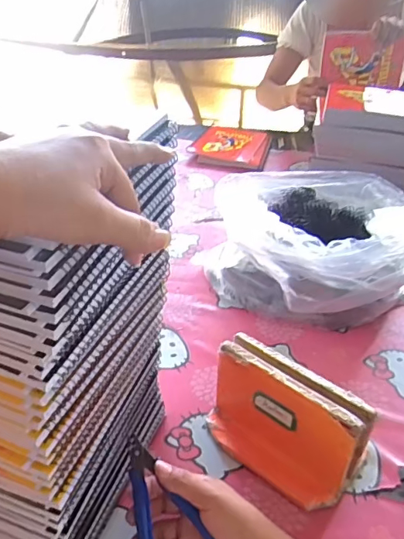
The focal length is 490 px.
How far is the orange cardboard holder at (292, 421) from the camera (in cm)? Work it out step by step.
Endpoints: (216, 383), (361, 464)
Physical span ≈ 16.8 cm
Span in pixels = sqrt((361 - 216)^2 + (464 - 383)^2) = 166 px
Distance from the camera = focal length * physical span / span in pixels = 490 * 16.8 / 166 = 49.6 cm
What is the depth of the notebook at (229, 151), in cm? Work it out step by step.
Endpoints: (188, 148), (266, 158)
Physical span ≈ 19.4 cm
Span in pixels = sqrt((266 - 188)^2 + (158 - 148)^2) = 79 px
Distance from the camera = focal length * physical span / span in pixels = 490 * 19.4 / 79 = 120.3 cm
